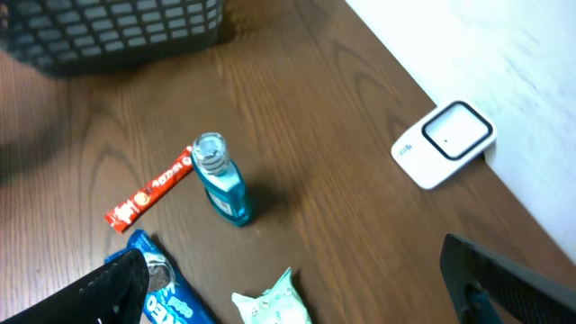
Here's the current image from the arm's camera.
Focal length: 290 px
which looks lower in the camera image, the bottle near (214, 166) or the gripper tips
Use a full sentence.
In the camera image, the gripper tips appear lower than the bottle near (214, 166).
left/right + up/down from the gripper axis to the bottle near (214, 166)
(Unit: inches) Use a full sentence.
To line the gripper up with the bottle near (214, 166) in its own frame, it should move 2.7 in left and 2.0 in down.
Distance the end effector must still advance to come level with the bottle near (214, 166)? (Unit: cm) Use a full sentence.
Only counting the approach direction, the bottle near (214, 166) is forward of the fingertip plane by 17.9 cm.
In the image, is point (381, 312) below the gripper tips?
Yes.
